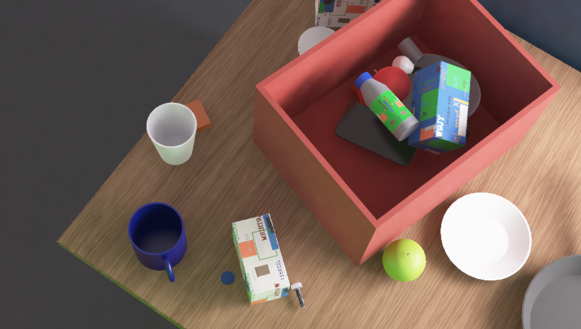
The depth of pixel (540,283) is 1.48m.
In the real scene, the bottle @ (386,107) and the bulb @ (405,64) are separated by 0.16m, point to point.
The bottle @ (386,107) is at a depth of 1.39m.
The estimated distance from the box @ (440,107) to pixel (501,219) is 0.28m.
